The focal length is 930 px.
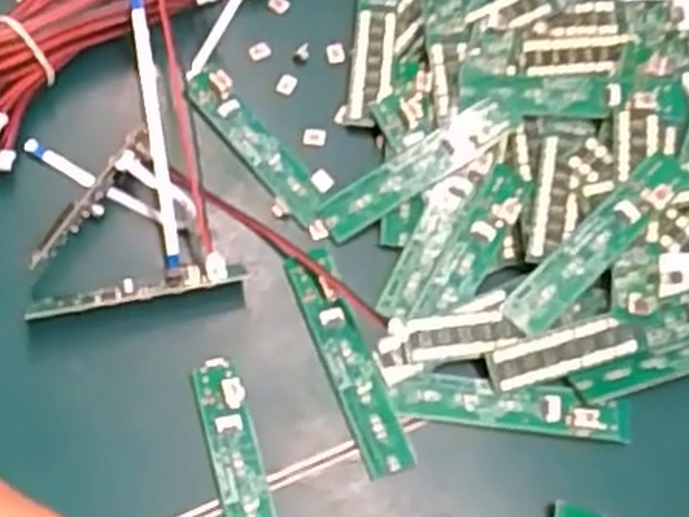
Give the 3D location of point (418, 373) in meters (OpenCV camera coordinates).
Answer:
(0.026, 0.042, 0.353)

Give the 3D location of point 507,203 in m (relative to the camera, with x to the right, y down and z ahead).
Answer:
(0.061, -0.021, 0.372)

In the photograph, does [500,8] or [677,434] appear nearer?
[677,434]

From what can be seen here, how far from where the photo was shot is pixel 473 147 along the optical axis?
37.9cm

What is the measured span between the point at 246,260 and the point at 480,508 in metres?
0.124

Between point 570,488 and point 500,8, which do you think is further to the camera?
point 500,8

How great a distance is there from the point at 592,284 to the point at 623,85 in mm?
86

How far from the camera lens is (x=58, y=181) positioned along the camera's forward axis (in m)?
0.363

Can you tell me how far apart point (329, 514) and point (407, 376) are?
0.190 ft

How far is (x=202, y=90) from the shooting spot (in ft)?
1.261

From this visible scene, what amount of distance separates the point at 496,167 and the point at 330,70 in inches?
3.25

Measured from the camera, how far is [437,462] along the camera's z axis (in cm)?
34.6

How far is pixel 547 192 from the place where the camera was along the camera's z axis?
1.237ft

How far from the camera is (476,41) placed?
396 mm

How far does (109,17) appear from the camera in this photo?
14.52 inches

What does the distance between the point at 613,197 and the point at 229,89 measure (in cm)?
15.6

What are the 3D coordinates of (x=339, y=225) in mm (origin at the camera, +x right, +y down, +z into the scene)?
(-2, -13, 372)

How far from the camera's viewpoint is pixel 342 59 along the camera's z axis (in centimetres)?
40.4

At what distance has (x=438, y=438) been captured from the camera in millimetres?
349

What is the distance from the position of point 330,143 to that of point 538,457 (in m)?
0.145

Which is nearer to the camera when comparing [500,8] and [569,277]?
[569,277]
